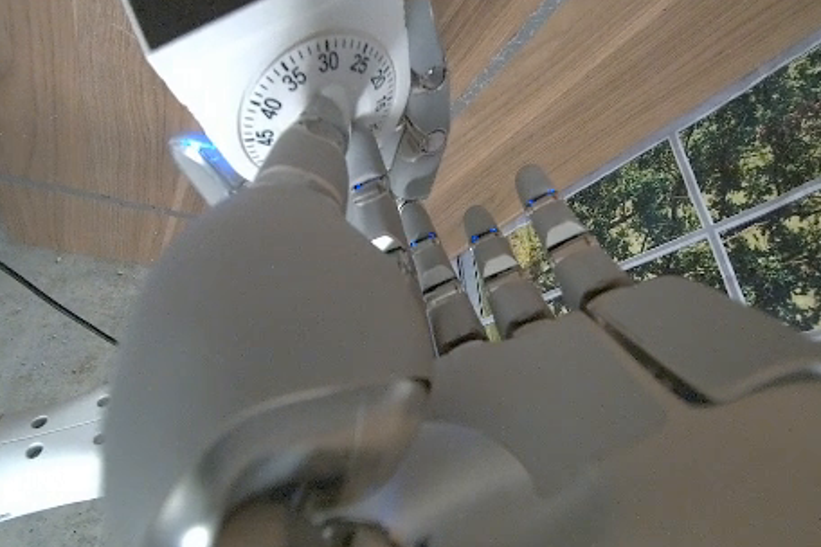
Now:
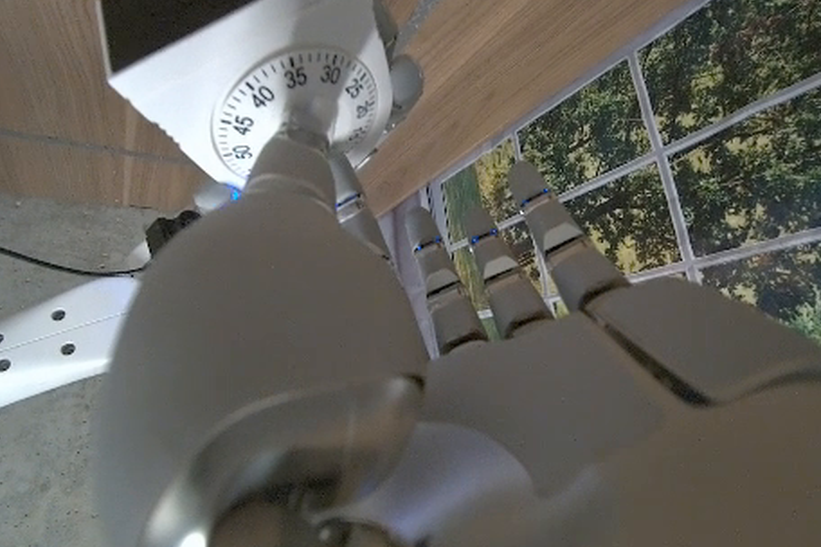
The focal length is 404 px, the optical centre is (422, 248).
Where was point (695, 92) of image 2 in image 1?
[745, 171]
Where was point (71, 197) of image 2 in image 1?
[109, 254]
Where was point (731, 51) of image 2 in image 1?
[780, 132]
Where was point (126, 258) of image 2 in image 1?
hidden
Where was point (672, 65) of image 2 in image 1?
[717, 145]
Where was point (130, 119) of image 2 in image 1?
[181, 183]
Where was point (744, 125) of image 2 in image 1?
[802, 203]
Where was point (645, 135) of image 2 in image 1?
[693, 212]
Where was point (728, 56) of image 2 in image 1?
[777, 137]
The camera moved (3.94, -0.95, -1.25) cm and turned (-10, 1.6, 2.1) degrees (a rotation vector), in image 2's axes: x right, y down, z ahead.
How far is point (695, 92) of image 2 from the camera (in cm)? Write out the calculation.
Same point in image 1: (745, 171)
Lens distortion: small, but non-square pixels can throw off triangulation
Estimated depth ≈ 46.6 cm
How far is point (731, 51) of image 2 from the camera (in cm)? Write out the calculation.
Same point in image 1: (780, 132)
Lens distortion: small, but non-square pixels can throw off triangulation
Estimated depth ≈ 43.8 cm
